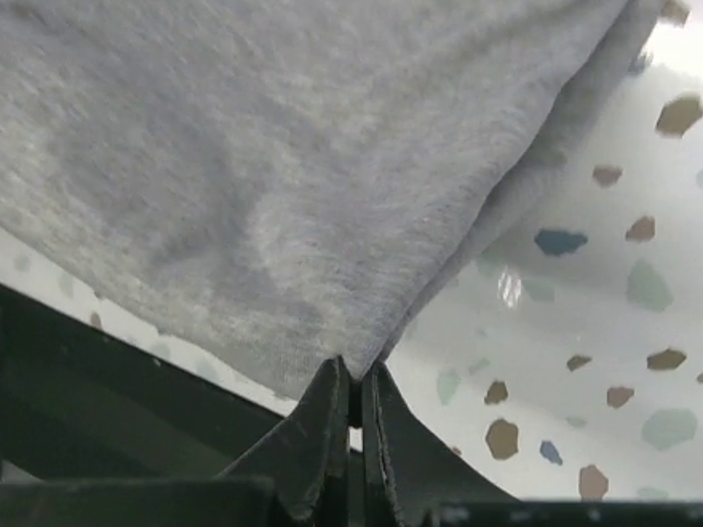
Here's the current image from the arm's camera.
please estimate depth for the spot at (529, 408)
About 260 millimeters
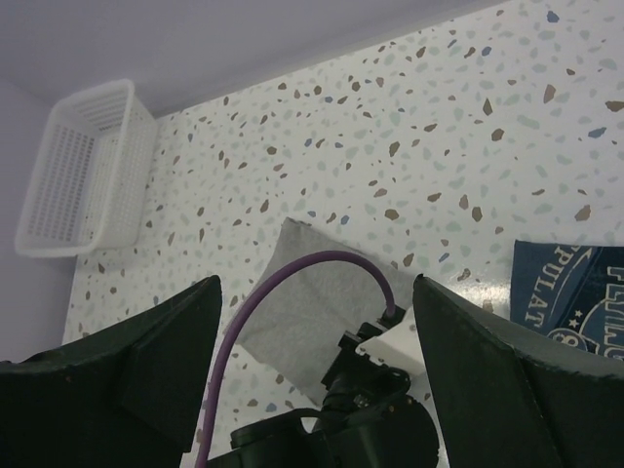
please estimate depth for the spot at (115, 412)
About 71 millimeters
